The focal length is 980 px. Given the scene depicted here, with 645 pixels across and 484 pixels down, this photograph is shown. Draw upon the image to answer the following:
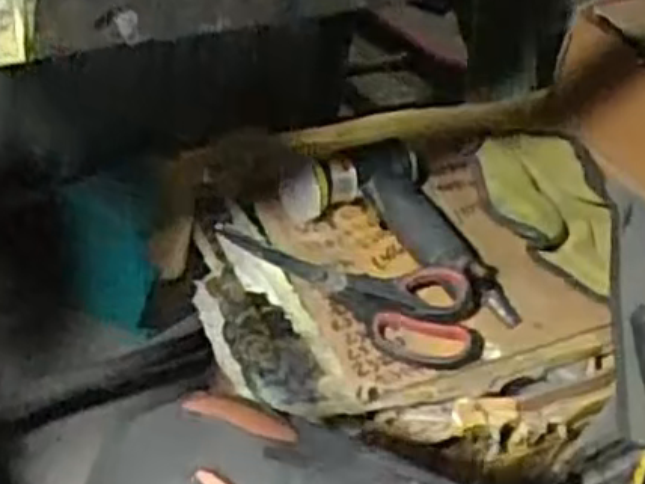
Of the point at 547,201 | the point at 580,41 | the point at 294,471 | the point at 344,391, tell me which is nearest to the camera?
the point at 294,471

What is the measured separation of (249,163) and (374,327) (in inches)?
7.00

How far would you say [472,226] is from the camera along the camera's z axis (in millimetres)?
782

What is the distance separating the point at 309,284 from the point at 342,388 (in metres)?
0.089

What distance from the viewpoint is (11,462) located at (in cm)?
105.0

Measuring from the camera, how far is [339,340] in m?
0.672

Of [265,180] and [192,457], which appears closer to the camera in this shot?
[192,457]

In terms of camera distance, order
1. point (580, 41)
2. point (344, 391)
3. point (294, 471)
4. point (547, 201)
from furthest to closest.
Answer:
point (580, 41) > point (547, 201) > point (344, 391) > point (294, 471)

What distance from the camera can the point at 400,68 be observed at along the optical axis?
5.159 ft

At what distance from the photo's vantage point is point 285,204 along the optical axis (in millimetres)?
765

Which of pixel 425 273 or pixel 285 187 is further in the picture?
pixel 285 187

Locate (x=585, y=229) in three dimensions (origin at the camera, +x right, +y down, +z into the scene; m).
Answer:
(0.206, -0.009, 0.752)

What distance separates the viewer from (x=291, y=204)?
0.764 m

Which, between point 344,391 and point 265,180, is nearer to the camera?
point 344,391

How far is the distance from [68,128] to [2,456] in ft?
1.257

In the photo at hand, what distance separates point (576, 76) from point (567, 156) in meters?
0.099

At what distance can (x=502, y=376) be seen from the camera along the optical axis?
678 mm

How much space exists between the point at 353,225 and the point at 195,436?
0.345 metres

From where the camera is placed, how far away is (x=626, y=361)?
704 mm

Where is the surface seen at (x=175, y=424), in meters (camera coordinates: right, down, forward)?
(-0.065, 0.081, 0.446)

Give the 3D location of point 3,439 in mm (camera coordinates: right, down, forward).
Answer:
(-323, 202, 1038)

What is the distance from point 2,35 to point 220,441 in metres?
0.188

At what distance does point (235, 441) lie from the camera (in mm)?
430
